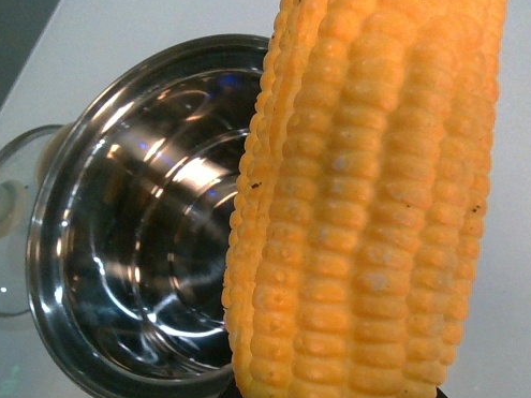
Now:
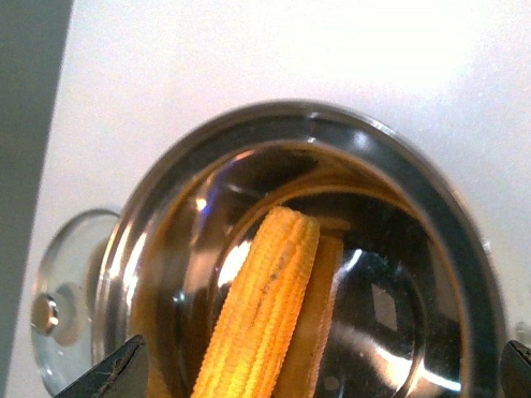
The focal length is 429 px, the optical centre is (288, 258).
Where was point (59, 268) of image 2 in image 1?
[6, 168]
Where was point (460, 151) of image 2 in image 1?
hidden
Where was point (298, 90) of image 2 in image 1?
hidden
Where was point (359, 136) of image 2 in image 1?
hidden
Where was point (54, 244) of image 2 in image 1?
[7, 147]
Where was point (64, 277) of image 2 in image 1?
[10, 176]
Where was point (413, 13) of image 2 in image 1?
hidden
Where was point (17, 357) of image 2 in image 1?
out of view
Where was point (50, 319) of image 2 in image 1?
out of view
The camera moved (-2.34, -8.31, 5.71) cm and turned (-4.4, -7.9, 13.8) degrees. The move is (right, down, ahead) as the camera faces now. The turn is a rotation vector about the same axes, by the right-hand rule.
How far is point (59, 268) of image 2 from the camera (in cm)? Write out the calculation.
Same point in image 1: (6, 168)
Lens distortion: small
Corrected for the turn = (6, 168) rotated by (4.4, 7.9, -13.8) degrees = (65, 201)
Parallax in y = 201 - 268 = -67 px
Pixels from centre = 201 - 258 = -57 px
Depth = (focal length * move down - pixels from centre * move ahead) / parallax = (429 * (-8.31) - (-57) * 5.71) / (-67) = (-3564.99 - (-325.47)) / (-67) = -3239.52 / (-67) = 48.4 cm
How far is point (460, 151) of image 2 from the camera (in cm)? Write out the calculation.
Same point in image 1: hidden, so can't triangulate
Depth ≈ 29.7 cm
